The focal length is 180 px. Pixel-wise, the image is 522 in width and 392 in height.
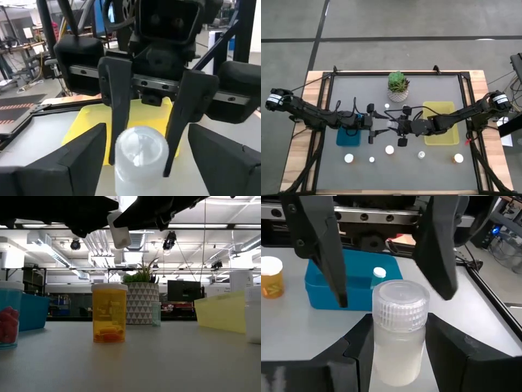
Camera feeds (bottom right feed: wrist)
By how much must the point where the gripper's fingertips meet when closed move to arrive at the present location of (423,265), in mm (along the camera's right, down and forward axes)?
(16, -38, 16)

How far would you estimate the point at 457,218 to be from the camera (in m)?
0.133

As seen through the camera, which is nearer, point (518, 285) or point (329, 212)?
point (329, 212)

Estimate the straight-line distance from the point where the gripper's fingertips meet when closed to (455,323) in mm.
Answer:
333

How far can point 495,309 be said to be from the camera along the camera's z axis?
489 millimetres

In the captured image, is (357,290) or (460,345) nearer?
(460,345)

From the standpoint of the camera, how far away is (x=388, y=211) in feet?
0.437

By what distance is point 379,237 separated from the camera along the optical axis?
15.2cm

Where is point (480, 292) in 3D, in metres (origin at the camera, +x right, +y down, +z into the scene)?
(0.262, -0.004, 0.530)

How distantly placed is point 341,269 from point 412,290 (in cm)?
3.7

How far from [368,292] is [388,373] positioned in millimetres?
223

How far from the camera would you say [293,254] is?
418mm

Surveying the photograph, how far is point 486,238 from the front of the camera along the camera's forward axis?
116.26 inches

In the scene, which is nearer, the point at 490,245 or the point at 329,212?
the point at 329,212

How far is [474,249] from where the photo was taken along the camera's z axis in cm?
295.4

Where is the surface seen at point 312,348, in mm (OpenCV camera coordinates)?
(-124, 86, 274)

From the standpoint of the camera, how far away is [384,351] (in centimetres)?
9.6

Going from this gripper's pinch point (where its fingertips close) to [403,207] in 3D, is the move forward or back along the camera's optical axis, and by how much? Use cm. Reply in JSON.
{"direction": "forward", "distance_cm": 2.9}

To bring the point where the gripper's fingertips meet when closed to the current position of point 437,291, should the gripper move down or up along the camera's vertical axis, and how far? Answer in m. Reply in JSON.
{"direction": "up", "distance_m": 0.020}

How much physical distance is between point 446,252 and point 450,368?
6.3 cm

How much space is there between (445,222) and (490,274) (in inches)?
106.56

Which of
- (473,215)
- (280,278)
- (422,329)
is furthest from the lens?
(280,278)

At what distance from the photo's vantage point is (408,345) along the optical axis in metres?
0.093

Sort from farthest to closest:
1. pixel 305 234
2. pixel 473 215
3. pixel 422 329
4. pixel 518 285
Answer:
pixel 518 285 → pixel 473 215 → pixel 305 234 → pixel 422 329

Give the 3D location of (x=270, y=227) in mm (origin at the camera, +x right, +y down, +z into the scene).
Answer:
(-94, -52, 133)

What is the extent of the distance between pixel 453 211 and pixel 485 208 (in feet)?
0.159

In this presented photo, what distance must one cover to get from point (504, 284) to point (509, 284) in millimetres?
97
